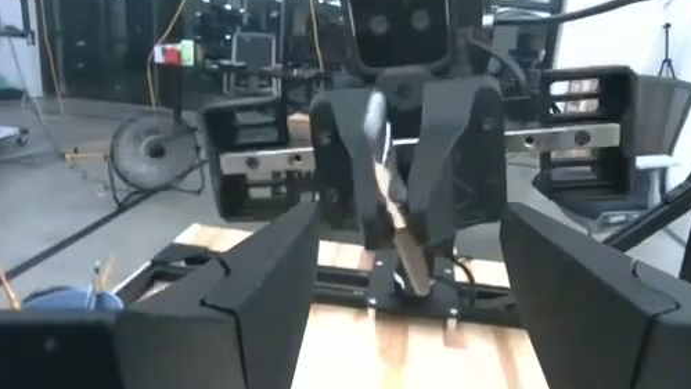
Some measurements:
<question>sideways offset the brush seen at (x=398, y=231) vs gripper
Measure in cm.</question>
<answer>left: 0.4 centimetres</answer>
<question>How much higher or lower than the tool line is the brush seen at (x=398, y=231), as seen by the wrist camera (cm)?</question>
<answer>down: 1.3 centimetres</answer>
